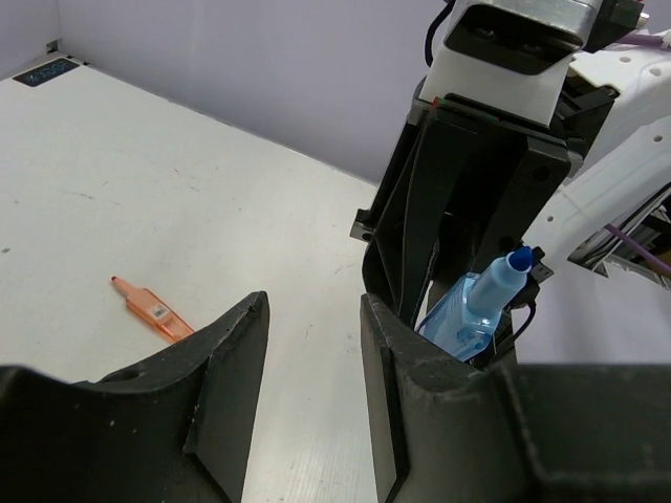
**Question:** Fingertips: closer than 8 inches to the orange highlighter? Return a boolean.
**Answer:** false

